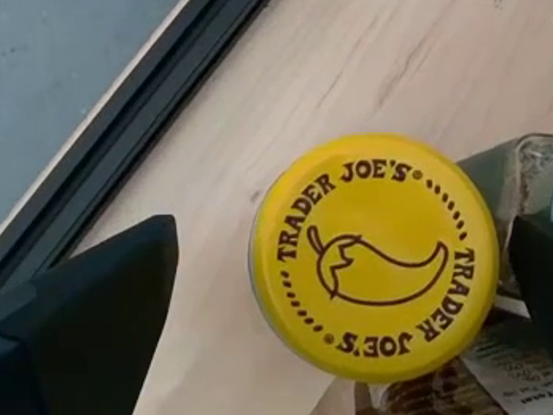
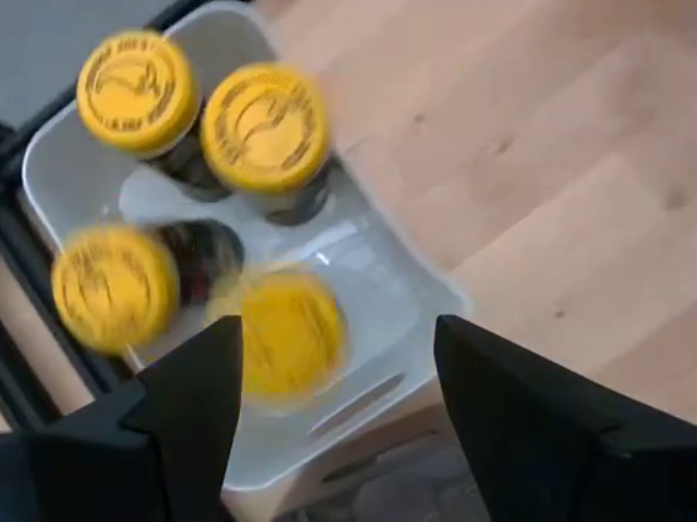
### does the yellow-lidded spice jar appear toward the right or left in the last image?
left

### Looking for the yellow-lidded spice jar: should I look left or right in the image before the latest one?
right

